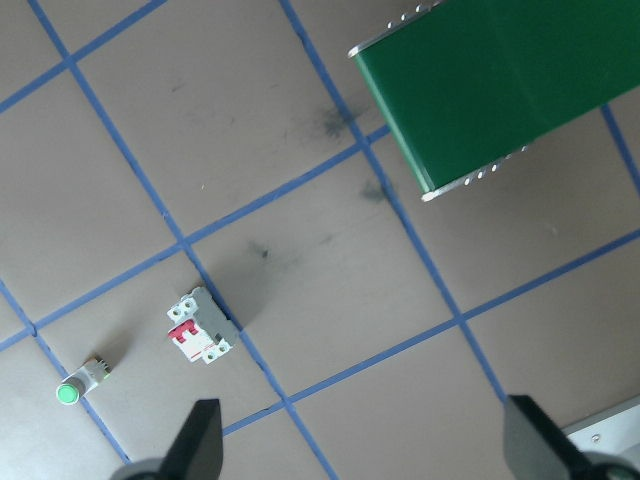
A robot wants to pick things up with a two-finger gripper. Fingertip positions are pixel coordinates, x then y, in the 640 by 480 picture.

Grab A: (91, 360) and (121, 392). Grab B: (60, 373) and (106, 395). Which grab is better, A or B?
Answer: B

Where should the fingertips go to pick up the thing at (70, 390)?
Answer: [[68, 365], [98, 394]]

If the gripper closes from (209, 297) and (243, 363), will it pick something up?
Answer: No

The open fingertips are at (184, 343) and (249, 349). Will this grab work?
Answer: No

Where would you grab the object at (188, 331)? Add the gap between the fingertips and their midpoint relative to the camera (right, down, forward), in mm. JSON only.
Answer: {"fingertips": [[177, 297], [225, 356]], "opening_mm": 89, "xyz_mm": [-144, 104, 536]}

